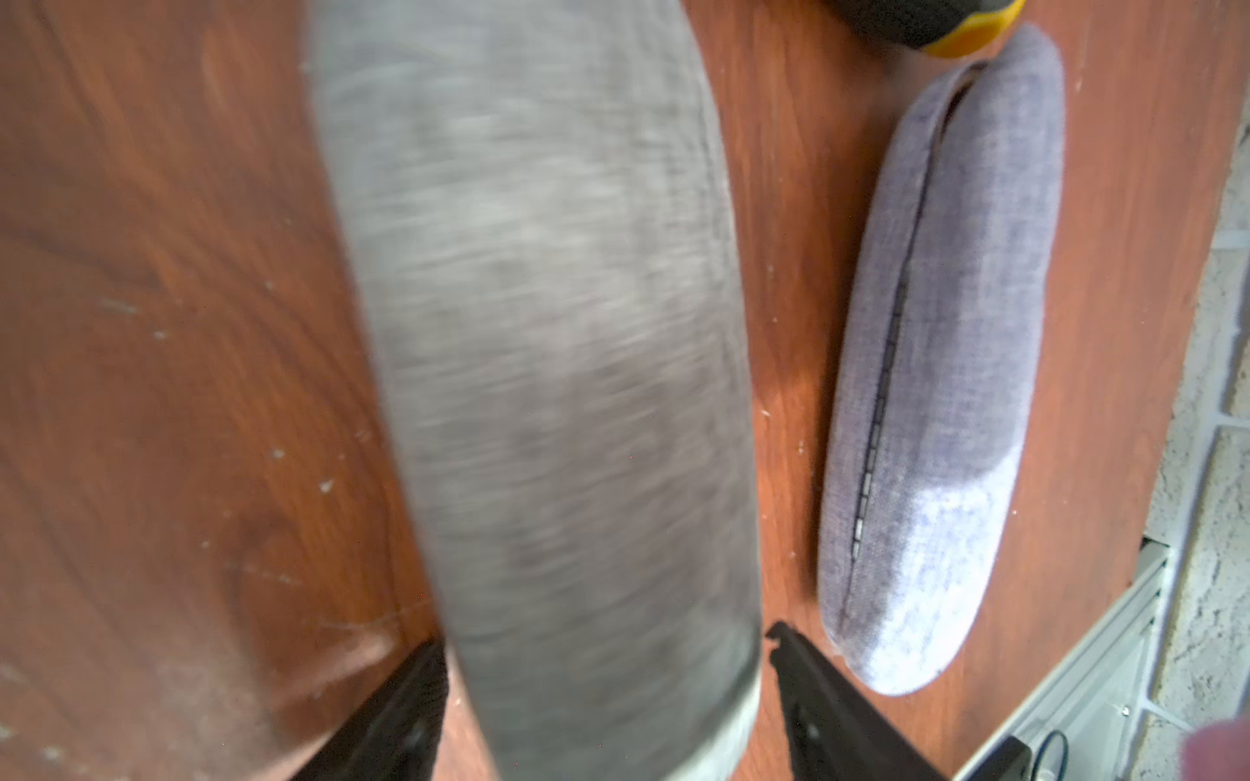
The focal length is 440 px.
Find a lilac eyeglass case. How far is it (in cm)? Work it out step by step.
Position in the image: (948, 371)
Edges: (886, 695), (987, 60)
Apparent size = sqrt((987 - 886)^2 + (695 - 60)^2) = 643 px
Real size ≈ 15.5 cm
Depth = focal length * real size / apparent size = 440 * 15.5 / 643 = 10.6 cm
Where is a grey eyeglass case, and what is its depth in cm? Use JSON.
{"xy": [541, 339], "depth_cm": 6.4}
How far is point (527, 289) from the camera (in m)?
0.062
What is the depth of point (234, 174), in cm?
6.6
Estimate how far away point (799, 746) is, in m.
0.085
